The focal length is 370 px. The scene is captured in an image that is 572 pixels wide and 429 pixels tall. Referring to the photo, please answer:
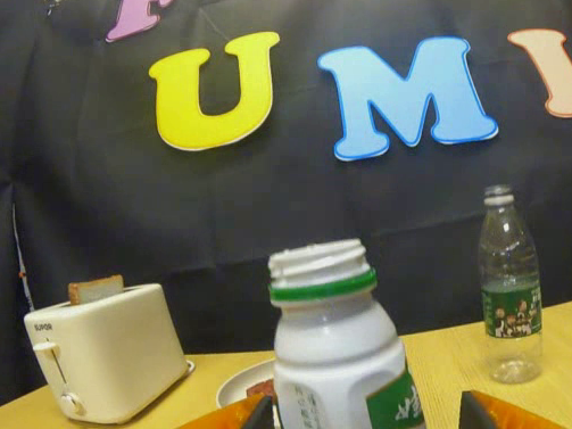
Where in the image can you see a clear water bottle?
(510,290)

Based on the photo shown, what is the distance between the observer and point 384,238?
667 millimetres

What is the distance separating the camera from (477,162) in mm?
668

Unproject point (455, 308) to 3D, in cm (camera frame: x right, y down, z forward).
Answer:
(31.3, 20.2, 62.5)

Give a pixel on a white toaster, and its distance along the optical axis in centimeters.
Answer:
[106, 349], 34.6 centimeters

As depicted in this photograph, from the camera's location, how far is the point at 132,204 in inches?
29.36

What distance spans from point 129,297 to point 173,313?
1.012 ft

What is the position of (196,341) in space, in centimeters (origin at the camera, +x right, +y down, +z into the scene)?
(-19.0, 28.1, 69.4)

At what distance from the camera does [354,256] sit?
0.113m

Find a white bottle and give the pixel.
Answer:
[354,403]

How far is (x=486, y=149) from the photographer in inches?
26.39

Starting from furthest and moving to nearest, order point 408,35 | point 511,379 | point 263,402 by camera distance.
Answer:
point 408,35 → point 511,379 → point 263,402

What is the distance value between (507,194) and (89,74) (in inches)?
39.11

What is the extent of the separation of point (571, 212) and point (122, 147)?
98.8cm

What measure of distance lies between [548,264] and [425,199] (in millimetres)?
306

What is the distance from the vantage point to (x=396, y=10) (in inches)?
30.17

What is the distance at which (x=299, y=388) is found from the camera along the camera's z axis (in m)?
0.103

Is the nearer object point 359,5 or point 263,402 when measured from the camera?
point 263,402

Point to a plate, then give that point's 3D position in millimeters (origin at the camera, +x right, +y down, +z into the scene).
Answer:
(245, 380), at (-52, 198, 360)

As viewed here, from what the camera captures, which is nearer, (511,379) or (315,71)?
(511,379)

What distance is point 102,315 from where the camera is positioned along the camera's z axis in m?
0.365
